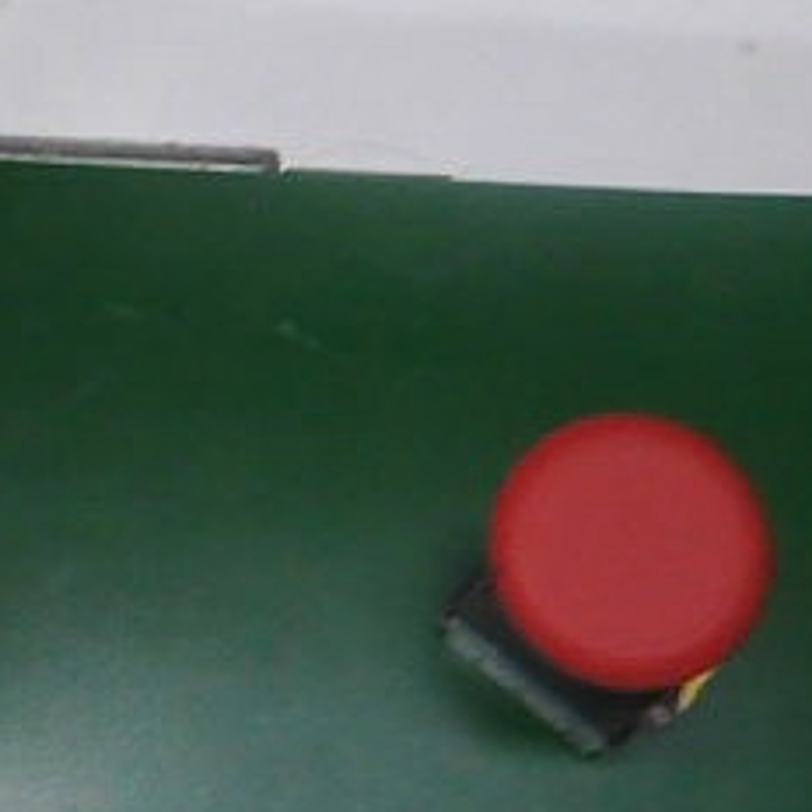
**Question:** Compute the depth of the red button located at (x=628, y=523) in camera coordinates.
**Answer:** 24.1 cm

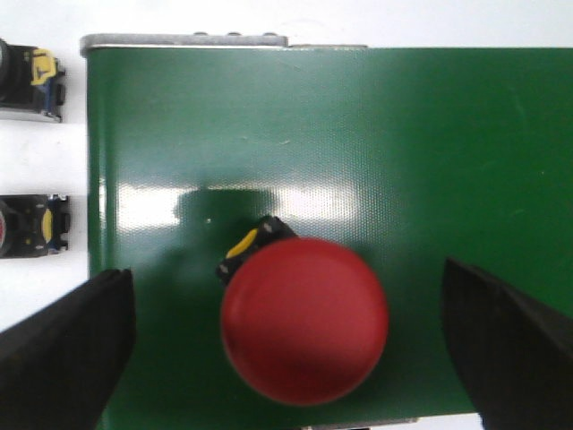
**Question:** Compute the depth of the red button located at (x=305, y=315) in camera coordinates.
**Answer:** 11.2 cm

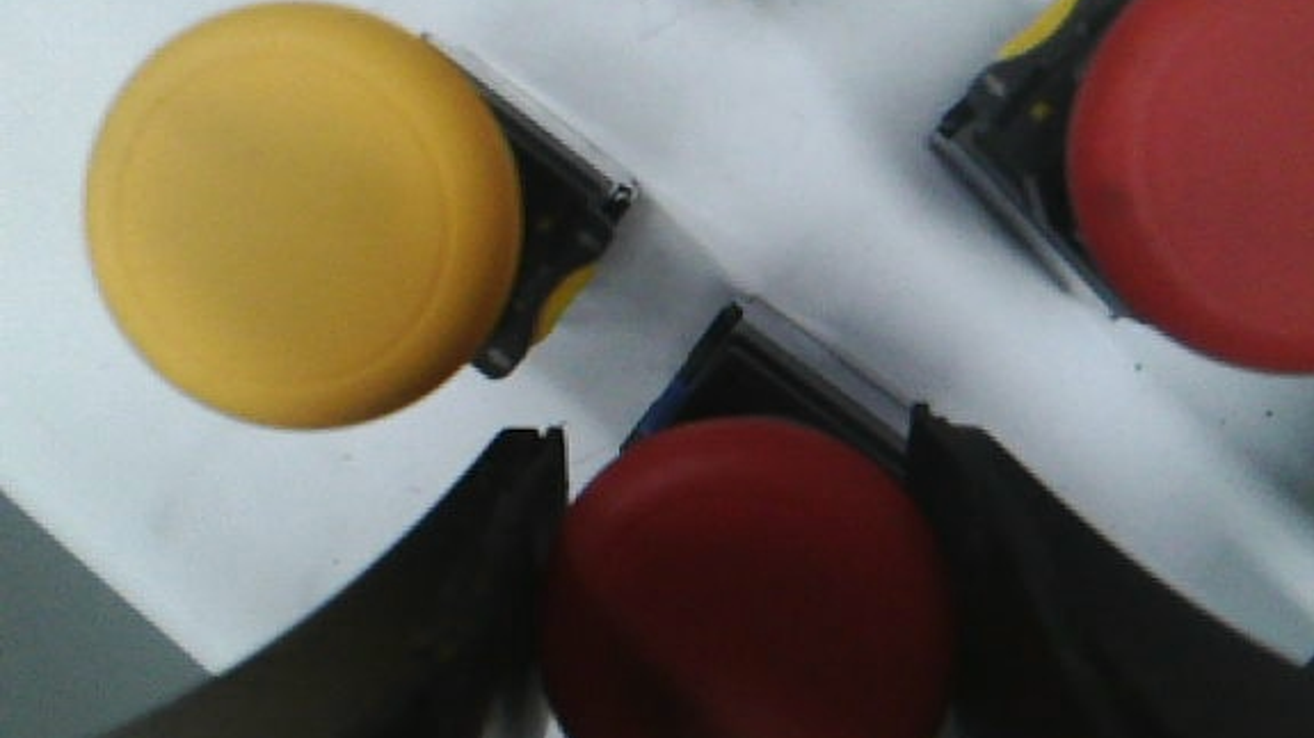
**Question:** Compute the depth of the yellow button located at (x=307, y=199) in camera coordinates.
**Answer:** 9.7 cm

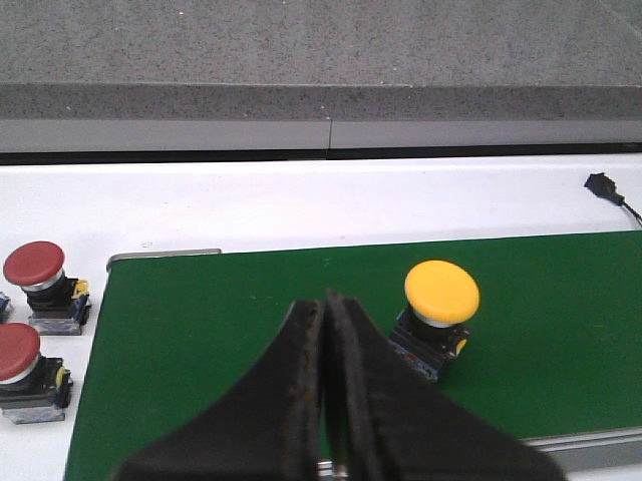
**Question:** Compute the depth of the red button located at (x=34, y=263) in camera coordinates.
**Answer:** 33.7 cm

